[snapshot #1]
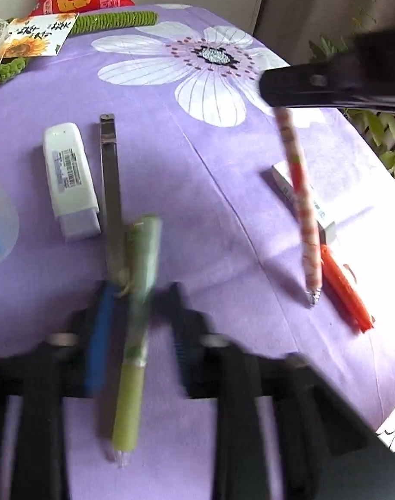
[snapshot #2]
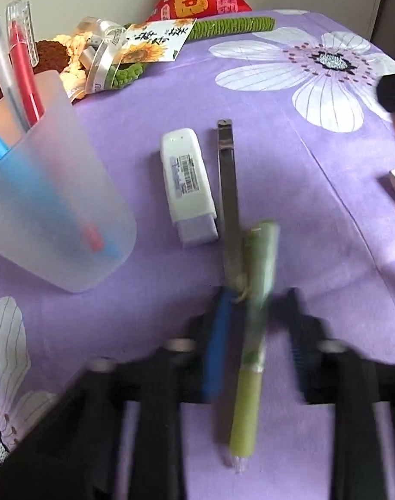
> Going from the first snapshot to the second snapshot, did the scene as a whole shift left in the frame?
no
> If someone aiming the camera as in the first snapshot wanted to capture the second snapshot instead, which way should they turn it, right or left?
left
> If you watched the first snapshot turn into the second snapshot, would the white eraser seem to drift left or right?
right
